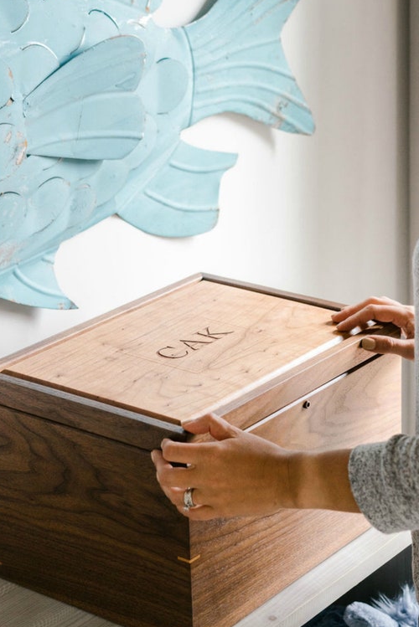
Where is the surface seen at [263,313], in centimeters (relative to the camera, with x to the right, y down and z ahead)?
(7, 0, 123)

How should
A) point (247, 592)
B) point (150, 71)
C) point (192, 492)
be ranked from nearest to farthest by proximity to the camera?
point (192, 492)
point (247, 592)
point (150, 71)

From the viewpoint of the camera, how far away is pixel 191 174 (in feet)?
4.67

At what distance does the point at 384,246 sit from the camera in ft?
6.16

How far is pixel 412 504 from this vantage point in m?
0.72

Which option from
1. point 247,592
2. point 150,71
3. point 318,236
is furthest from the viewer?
point 318,236

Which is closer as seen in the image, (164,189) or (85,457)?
(85,457)

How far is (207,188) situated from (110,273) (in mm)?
202

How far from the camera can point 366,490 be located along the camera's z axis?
75 centimetres

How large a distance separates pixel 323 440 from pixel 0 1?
23.9 inches

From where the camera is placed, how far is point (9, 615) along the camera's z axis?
1.09 m

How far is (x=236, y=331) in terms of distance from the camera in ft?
3.86

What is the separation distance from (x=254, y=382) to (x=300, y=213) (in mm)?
681

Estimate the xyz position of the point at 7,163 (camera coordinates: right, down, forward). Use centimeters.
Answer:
(-23, -17, 115)

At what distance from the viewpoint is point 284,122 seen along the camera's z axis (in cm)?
155

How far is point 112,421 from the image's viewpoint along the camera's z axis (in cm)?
97

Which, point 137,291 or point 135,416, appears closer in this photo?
point 135,416

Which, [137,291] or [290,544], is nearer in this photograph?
[290,544]

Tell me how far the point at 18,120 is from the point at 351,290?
33.1 inches

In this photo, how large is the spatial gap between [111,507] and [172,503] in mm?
90

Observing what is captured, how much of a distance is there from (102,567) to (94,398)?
18cm

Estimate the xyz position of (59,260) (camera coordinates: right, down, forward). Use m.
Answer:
(-0.19, -0.07, 1.29)

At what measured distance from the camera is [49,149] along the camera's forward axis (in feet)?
3.91
